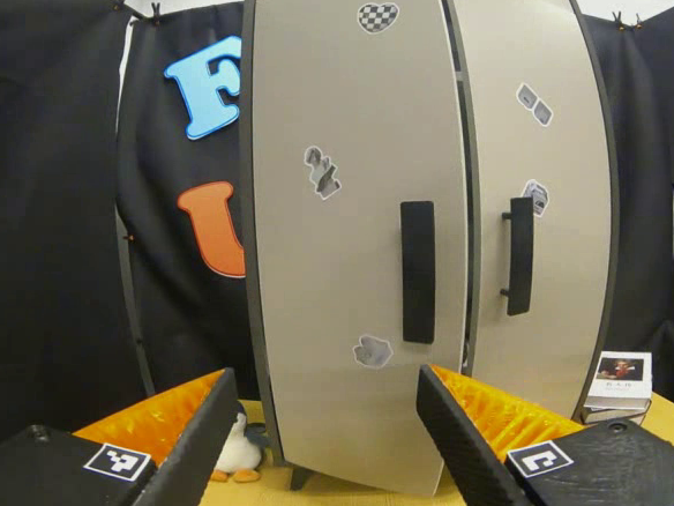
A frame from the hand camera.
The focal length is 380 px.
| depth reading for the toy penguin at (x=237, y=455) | 62.1 centimetres. |
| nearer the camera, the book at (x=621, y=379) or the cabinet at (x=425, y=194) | The cabinet. |
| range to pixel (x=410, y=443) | 37.6 centimetres. |
